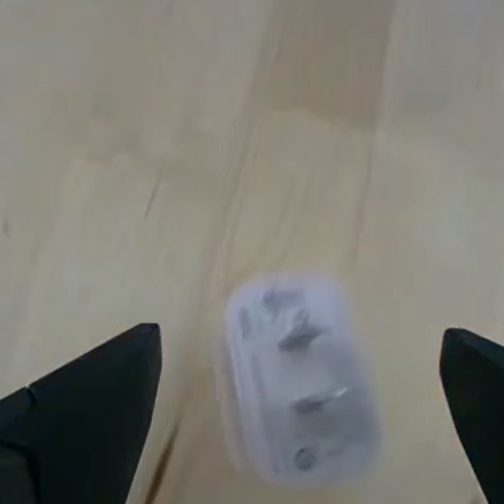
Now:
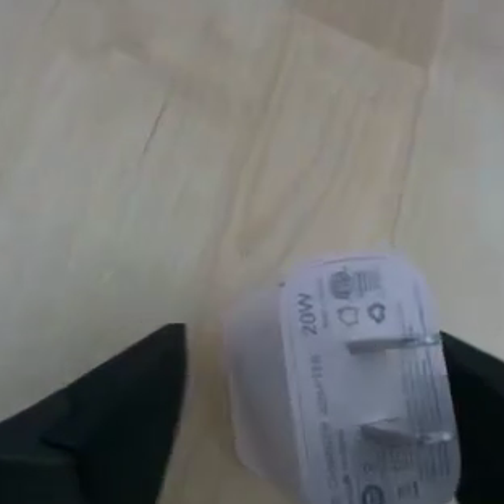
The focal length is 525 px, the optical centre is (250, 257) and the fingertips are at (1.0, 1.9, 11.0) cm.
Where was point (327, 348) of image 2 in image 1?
[263, 348]
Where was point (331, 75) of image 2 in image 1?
[291, 149]
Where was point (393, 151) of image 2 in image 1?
[349, 201]
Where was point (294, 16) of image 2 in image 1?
[257, 107]
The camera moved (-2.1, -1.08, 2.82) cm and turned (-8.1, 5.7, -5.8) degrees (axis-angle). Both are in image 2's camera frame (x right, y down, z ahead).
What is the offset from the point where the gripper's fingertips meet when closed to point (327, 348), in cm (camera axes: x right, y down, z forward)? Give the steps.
In image 1: (263, 348)
Lens distortion: small
Without the rotation = (263, 348) rotated by (8.1, -5.7, 5.8) degrees = (205, 271)
Disparity in x = 205 − 327 = -122 px
Pixels from centre = 205 − 250 = -45 px
Depth = (focal length × move right − pixels from centre × move ahead) / disparity = (525 × (-2.1) − (-45) × 2.82) / (-122) = (-1102.5 − (-126.9)) / (-122) = -975.6 / (-122) = 8.0 cm
Right of the camera = (x − centre x) × depth / focal length = (327 − 250) × 8.0 / 525 = 1.2 cm
Down from the camera = (y − centre y) × depth / focal length = (348 − 257) × 8.0 / 525 = 1.4 cm
Offset = (right, down, depth) − fingertips = (1.2, 1.4, 8.0) − (1.0, 1.9, 11.0) = (0.2, -0.5, -3.0) cm
Is that point where the fingertips would close? maybe
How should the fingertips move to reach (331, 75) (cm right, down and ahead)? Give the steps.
In image 1: (291, 149)
Lens distortion: small
Without the rotation = (291, 149) rotated by (8.1, -5.7, 5.8) degrees = (254, 72)
Disparity in x = 254 − 331 = -77 px
Pixels from centre = 254 − 250 = 4 px
Depth = (focal length × move right − pixels from centre × move ahead) / disparity = (525 × (-2.1) − 4 × 2.82) / (-77) = (-1102.5 − 11.28) / (-77) = -1113.78 / (-77) = 14.5 cm
Right of the camera = (x − centre x) × depth / focal length = (331 − 250) × 14.5 / 525 = 2.2 cm
Down from the camera = (y − centre y) × depth / focal length = (75 − 257) × 14.5 / 525 = -5.0 cm
Offset = (right, down, depth) − fingertips = (2.2, -5.0, 14.5) − (1.0, 1.9, 11.0) = (1.2, -6.9, 3.5) cm
Is that point where the fingertips would close? no
